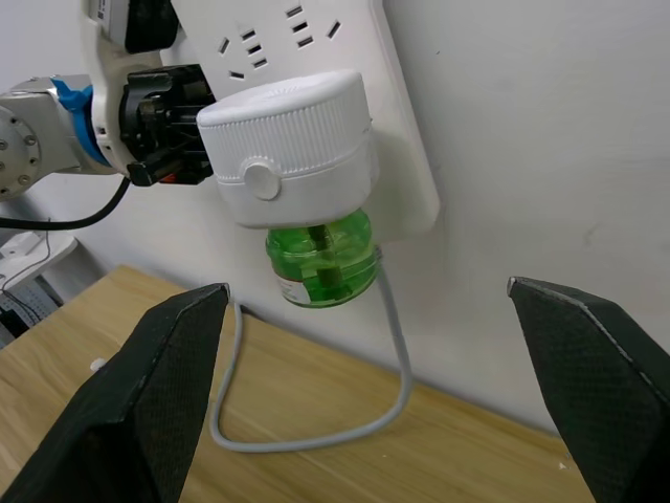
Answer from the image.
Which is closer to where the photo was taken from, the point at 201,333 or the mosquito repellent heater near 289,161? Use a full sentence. Out of the point at 201,333 and the mosquito repellent heater near 289,161, closest to the camera is the point at 201,333.
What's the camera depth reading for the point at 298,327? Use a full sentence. In camera coordinates, the point at 298,327 has a depth of 425 millimetres.
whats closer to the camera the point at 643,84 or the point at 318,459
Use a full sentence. The nearer to the camera, of the point at 643,84 and the point at 318,459, is the point at 643,84.
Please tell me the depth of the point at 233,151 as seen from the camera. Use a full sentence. The point at 233,151 is at a depth of 120 millimetres.
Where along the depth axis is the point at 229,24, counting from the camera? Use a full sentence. Seen from the camera, the point at 229,24 lies at a depth of 190 millimetres.
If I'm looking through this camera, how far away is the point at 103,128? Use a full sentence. The point at 103,128 lies at roughly 212 millimetres from the camera.
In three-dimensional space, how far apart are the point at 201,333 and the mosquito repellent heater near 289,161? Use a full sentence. The Euclidean distance from the point at 201,333 to the mosquito repellent heater near 289,161 measures 57 millimetres.
